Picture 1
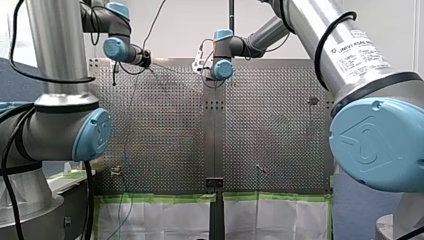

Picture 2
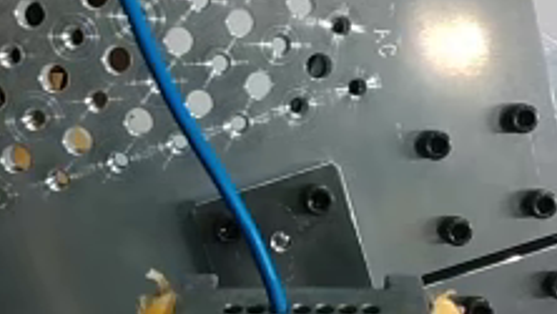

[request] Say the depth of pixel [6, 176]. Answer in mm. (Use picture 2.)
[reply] approximately 240 millimeters
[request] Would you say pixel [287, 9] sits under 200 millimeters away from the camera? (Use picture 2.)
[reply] no
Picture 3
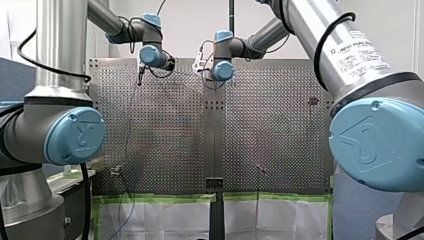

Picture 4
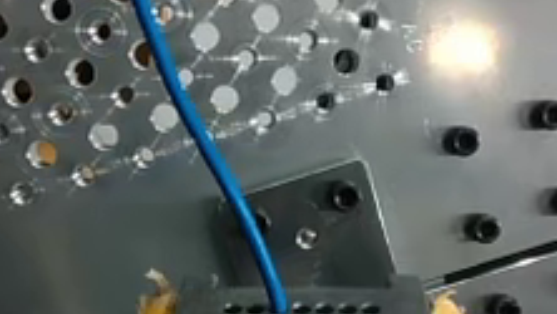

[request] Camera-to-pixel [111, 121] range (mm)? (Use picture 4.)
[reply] approximately 239 millimeters
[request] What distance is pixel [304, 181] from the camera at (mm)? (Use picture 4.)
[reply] approximately 241 millimeters
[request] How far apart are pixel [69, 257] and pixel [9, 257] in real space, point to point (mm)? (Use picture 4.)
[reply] approximately 19 millimeters
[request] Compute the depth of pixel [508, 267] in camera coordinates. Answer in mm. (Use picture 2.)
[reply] approximately 257 millimeters
